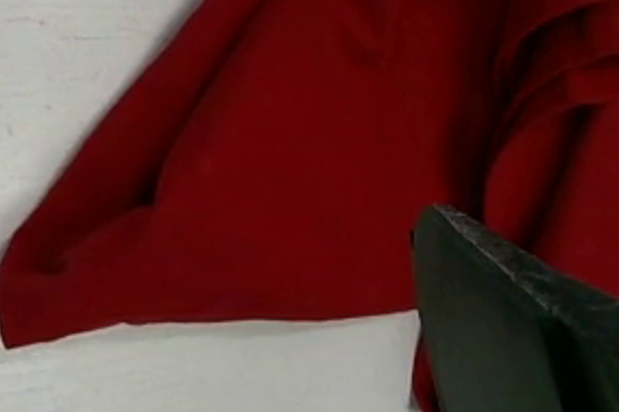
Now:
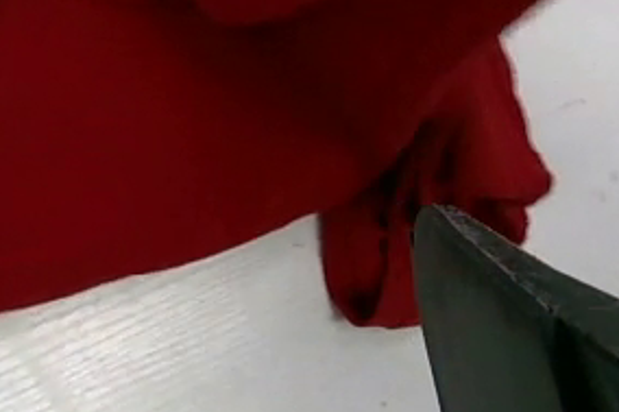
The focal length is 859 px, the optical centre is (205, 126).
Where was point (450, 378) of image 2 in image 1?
on the gripper
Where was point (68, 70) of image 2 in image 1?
[302, 107]
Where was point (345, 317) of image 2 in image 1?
[420, 409]
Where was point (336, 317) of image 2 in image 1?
[411, 408]
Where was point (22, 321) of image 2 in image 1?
[162, 328]
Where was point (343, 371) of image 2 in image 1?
out of view
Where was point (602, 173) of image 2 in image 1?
out of view
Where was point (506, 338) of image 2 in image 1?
on the gripper
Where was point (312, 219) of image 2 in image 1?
[421, 307]
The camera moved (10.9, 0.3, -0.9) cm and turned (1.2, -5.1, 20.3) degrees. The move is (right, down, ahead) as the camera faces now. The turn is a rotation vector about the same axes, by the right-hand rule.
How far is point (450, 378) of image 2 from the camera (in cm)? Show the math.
Same point in image 1: it moves with the camera, so can't triangulate
Estimated depth ≈ 12.7 cm
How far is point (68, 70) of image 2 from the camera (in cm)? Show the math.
Same point in image 1: (302, 107)
Lens distortion: small
Without the rotation = (302, 107) rotated by (-1.2, 5.1, -20.3) degrees = (369, 78)
Disparity in x = 369 - 68 = 301 px
Pixels from centre = 369 - 205 = 164 px
Depth = (focal length * move right - pixels from centre * move ahead) / disparity = (859 * 10.9 - 164 * (-0.9)) / 301 = (9363.1 - (-147.6)) / 301 = 9510.7 / 301 = 31.6 cm
